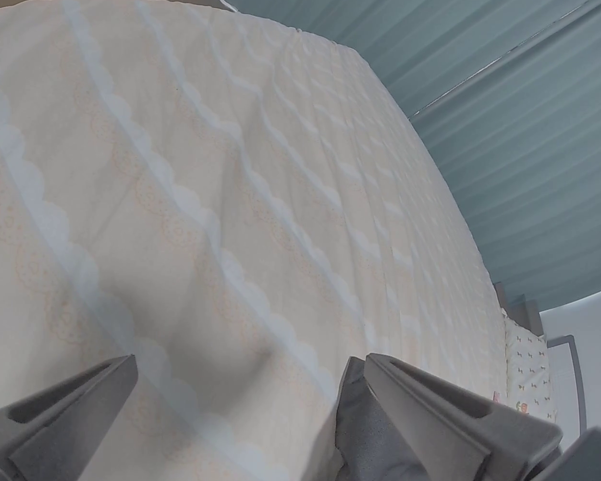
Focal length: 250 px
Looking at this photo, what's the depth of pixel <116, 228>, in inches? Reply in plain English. Looking through the camera, pixel <116, 228> is about 4.2 inches away.
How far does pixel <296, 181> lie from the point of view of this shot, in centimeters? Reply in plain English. The depth of pixel <296, 181> is 23.5 centimeters.
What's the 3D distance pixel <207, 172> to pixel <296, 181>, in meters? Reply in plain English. Pixel <207, 172> and pixel <296, 181> are 0.095 meters apart.
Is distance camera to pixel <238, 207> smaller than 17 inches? Yes.
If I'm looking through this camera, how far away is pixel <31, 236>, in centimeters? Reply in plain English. Measured from the camera, pixel <31, 236> is 7.3 centimeters away.
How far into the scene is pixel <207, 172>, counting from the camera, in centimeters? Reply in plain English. Pixel <207, 172> has a depth from the camera of 16.2 centimeters.
